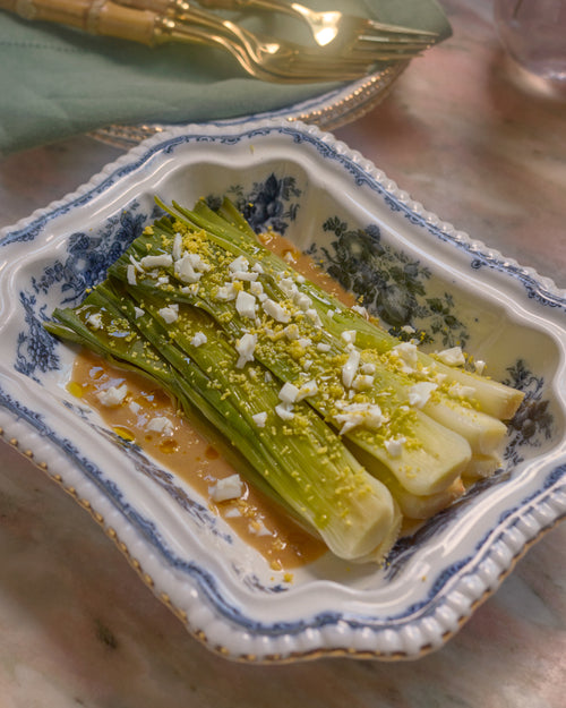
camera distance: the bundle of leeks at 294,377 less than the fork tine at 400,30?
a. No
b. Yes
b
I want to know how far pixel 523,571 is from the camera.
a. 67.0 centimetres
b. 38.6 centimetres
b
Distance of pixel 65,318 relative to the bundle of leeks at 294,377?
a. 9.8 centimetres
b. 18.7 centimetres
a
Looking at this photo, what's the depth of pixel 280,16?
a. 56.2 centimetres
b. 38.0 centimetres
a
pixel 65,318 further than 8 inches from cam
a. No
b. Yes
b
